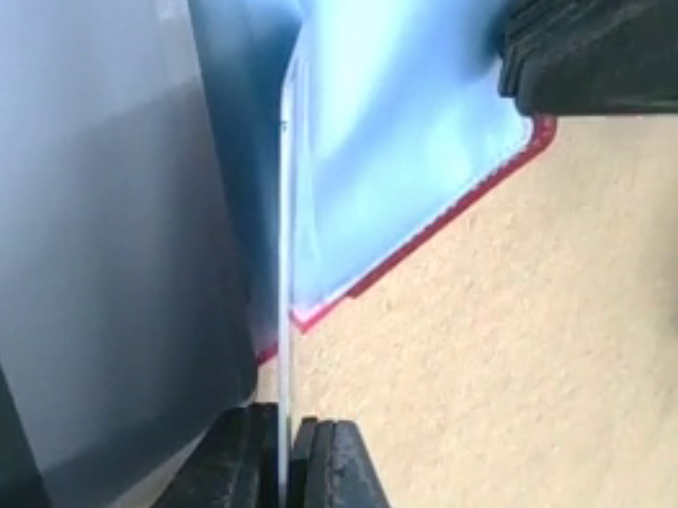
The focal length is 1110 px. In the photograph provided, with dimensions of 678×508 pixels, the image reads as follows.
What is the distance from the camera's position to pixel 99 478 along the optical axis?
0.141 m

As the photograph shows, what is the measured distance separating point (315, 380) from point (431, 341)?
0.102 feet

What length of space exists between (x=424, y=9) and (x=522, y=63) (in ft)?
0.066

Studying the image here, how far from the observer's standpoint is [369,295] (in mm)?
194

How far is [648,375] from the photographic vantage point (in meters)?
0.289

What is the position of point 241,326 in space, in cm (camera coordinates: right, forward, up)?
(-1.4, 15.6, -1.0)

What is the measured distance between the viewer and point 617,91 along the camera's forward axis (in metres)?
0.180

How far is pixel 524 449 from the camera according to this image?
0.254 m

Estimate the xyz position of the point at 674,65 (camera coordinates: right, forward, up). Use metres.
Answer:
(0.054, 0.177, 0.030)

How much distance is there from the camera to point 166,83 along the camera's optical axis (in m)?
0.132

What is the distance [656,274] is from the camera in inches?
10.74

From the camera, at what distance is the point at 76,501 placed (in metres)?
0.138

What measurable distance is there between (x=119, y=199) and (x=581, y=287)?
14.1 cm

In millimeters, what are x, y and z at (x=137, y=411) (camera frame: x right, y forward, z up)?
(-26, 144, -20)

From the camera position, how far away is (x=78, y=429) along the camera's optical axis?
13.6 centimetres

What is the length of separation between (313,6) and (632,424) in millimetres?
180

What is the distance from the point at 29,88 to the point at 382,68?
0.063 m

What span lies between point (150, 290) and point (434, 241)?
7.5 cm
